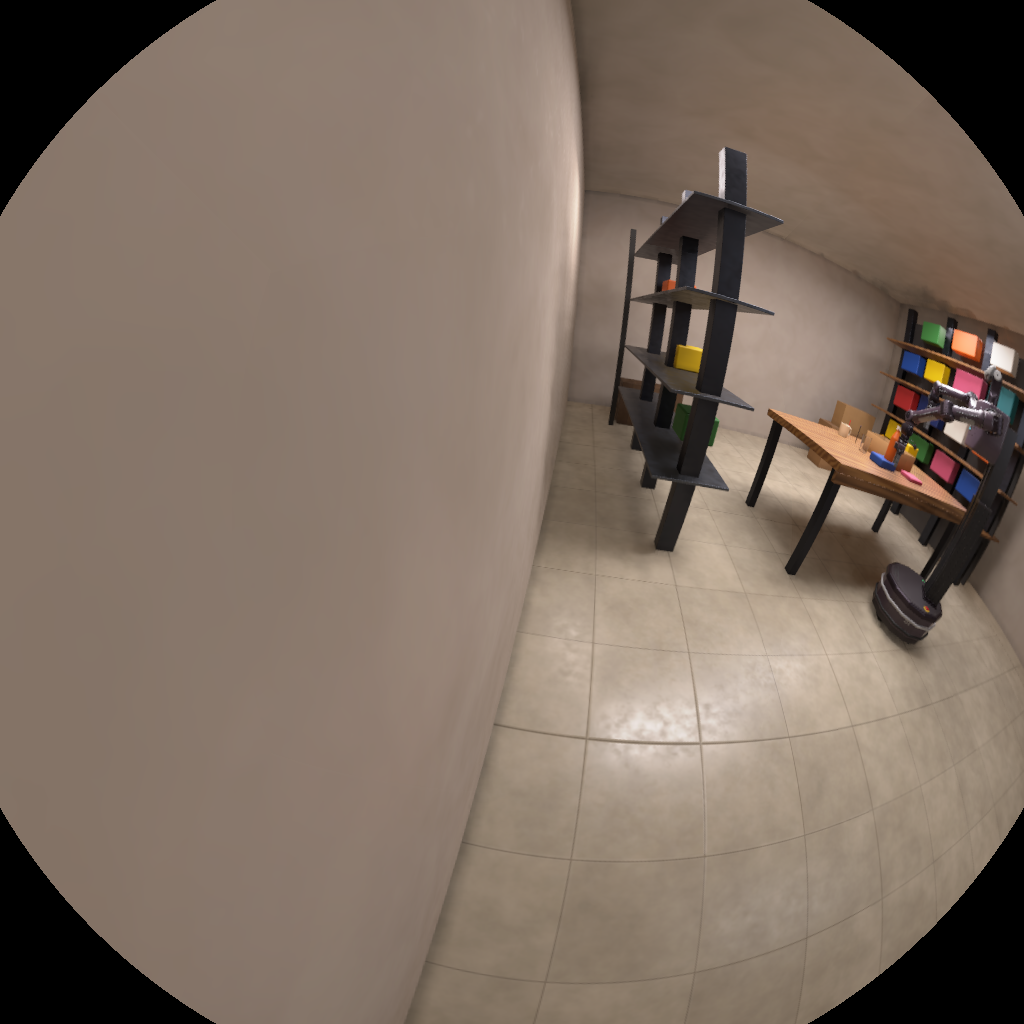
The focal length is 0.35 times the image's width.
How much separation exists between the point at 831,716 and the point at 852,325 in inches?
187.88

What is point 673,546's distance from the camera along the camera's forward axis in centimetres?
174.7

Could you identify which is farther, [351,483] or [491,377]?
[491,377]

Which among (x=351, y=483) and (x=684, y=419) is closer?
(x=351, y=483)

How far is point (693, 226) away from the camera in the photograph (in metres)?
1.23

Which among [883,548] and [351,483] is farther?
[883,548]

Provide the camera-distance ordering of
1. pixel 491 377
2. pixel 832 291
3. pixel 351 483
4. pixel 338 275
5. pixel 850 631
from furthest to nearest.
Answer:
pixel 832 291 → pixel 850 631 → pixel 491 377 → pixel 351 483 → pixel 338 275

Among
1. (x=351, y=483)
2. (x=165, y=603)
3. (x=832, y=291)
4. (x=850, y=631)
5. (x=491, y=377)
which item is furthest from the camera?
(x=832, y=291)

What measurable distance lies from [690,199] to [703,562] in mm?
1737

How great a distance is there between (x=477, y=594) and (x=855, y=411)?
190.58 inches

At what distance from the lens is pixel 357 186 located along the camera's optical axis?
94mm

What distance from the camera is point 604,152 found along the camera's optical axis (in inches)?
68.72

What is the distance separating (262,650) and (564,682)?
3.930 ft

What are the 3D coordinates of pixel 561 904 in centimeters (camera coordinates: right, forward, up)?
(12.6, 50.2, -100.2)

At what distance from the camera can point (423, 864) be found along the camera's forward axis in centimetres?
32.1

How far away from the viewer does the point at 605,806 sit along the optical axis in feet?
2.47

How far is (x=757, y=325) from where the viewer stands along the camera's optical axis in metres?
3.08

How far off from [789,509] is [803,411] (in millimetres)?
2359

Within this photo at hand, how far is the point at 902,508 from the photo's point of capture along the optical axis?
2257 mm

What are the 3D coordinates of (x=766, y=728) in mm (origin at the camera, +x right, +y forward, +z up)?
(928, 896, -790)

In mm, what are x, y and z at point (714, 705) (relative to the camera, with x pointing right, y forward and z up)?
(734, 1014, -701)

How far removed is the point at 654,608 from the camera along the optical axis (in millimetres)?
1433

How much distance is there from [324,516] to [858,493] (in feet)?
15.62
